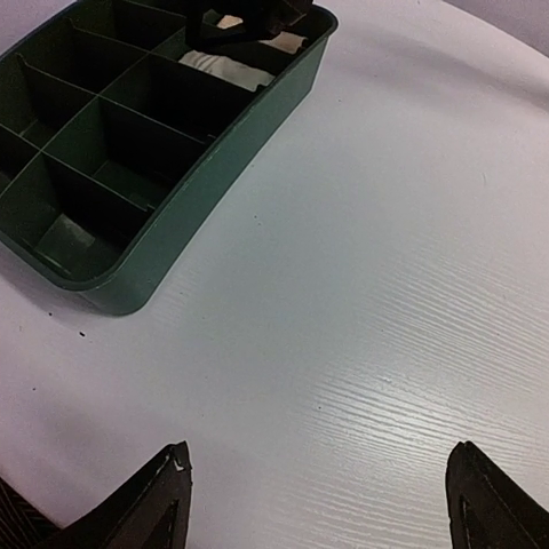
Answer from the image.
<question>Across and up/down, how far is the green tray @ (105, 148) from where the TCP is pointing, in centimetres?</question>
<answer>Left 17.4 cm, up 5.8 cm</answer>
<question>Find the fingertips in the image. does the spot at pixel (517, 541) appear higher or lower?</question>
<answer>Lower</answer>
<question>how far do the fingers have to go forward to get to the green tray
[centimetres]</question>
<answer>22.7 cm</answer>
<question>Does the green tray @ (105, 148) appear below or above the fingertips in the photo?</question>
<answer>Above</answer>
